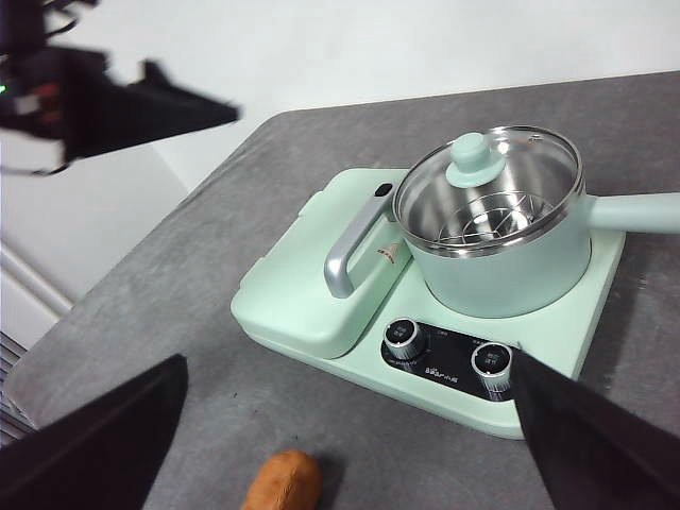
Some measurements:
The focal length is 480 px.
**Question:** Guess how far the lid at 492,190 is from the lens. Use inches.
**Answer:** I'd estimate 16.7 in.

**Question:** Let me know the length of the lid at 492,190. Use inches.
**Answer:** About 6.0 in, I think.

